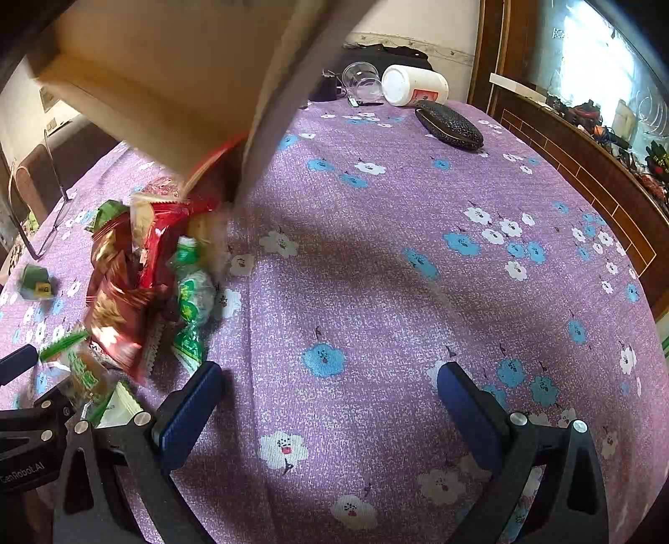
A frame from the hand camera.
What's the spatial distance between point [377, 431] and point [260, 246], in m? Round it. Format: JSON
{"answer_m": 0.12}
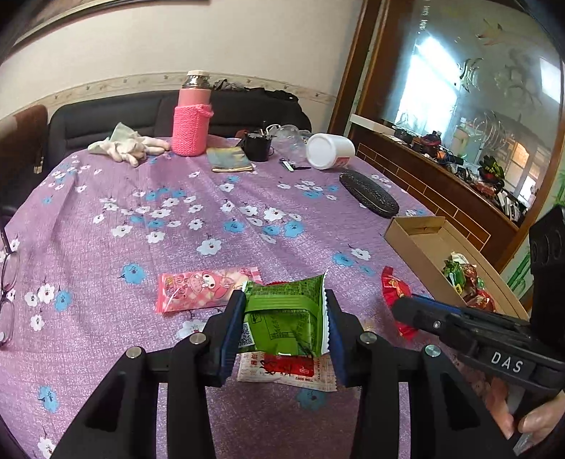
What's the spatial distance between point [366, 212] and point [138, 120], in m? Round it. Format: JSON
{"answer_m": 1.31}
